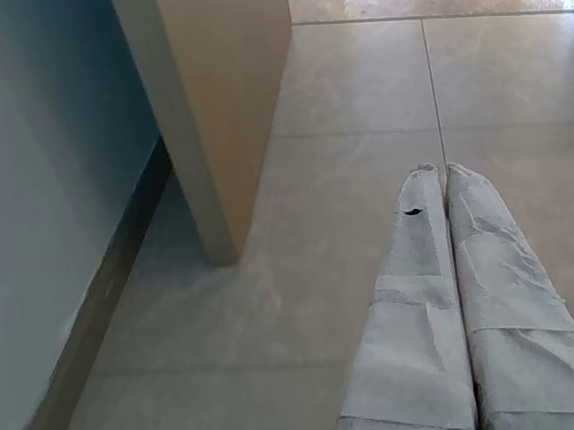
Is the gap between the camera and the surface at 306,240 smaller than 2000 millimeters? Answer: Yes.
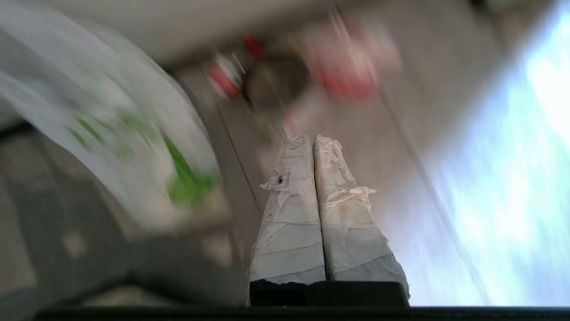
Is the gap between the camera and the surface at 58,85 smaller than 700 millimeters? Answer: Yes.
